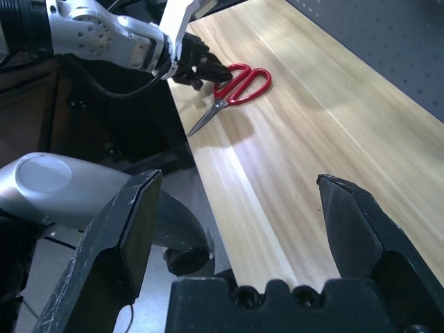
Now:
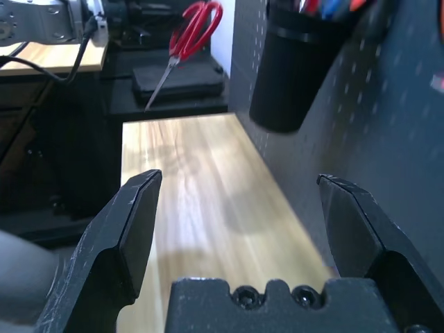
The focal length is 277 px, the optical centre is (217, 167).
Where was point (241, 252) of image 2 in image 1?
[327, 129]
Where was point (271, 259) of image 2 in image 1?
[366, 128]
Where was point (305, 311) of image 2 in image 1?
on the gripper
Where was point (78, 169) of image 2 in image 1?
[122, 110]
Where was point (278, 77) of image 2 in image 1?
out of view
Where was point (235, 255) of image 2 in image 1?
[322, 133]
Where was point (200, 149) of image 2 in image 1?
[246, 39]
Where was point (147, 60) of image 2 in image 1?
out of view
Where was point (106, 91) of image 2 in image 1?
hidden
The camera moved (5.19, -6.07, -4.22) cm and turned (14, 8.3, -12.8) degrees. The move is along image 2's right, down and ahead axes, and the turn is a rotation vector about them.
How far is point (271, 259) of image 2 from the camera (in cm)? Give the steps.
Match in image 1: (366, 128)
Lens distortion: small
Corrected for the turn = (366, 128) rotated by (-14, -8.3, 12.8) degrees = (316, 224)
Shift in x = 316 - 271 = 45 px
Pixels from centre = 316 - 217 = 99 px
Depth = (focal length · move right - pixels from centre · move ahead) / shift = (277 · 5.19 - 99 · (-4.22)) / 45 = (1437.63 - (-417.78)) / 45 = 1855.41 / 45 = 41.2 cm
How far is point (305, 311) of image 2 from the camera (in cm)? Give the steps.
Match in image 1: it moves with the camera, so can't triangulate
Depth by eye ≈ 5.4 cm
